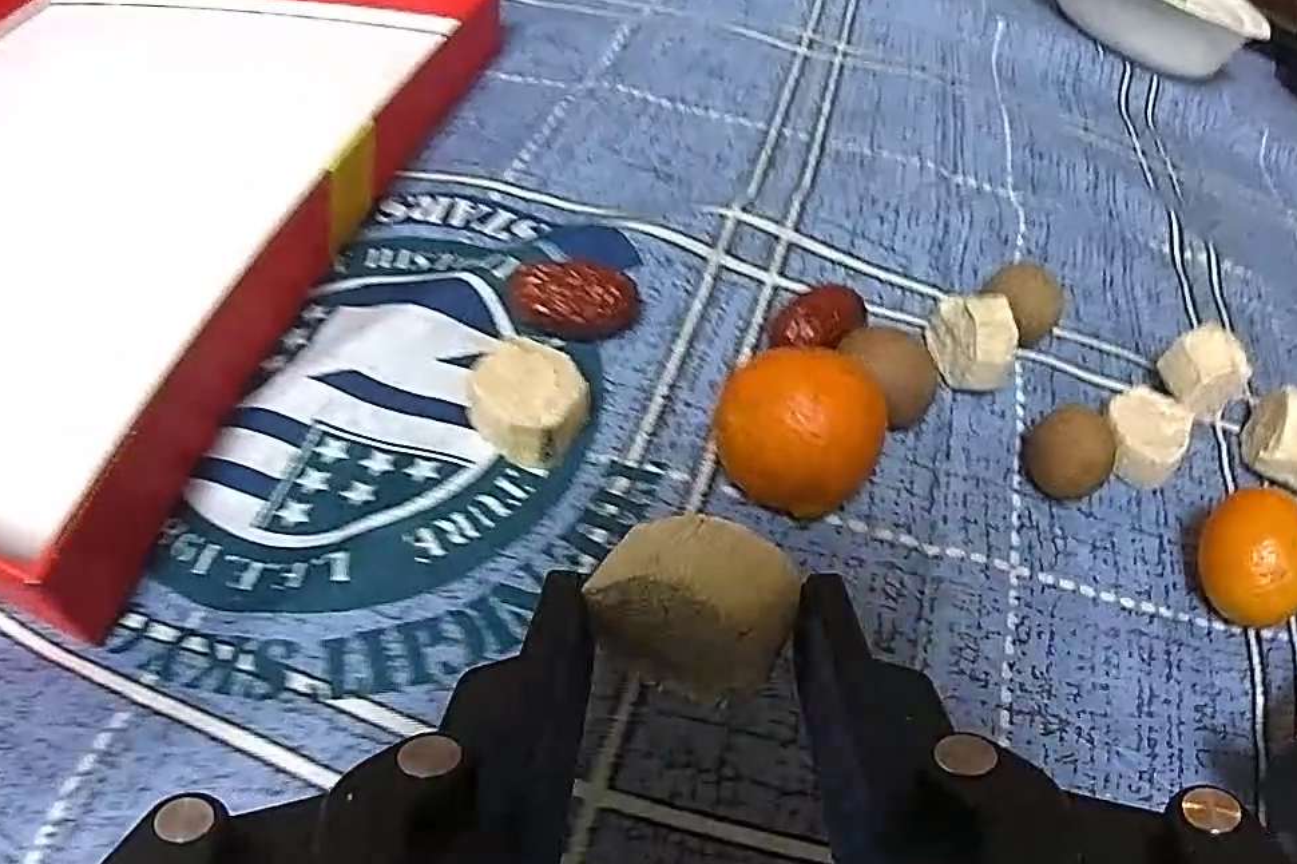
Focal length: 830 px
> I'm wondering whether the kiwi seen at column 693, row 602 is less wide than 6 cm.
Yes
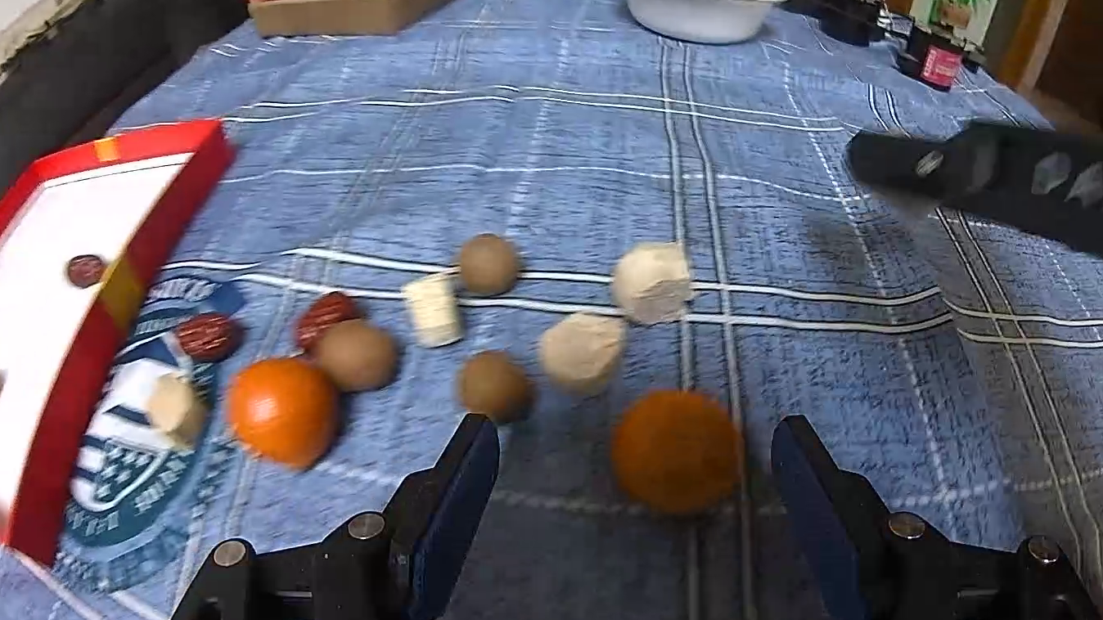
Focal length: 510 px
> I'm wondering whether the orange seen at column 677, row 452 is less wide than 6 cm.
Yes
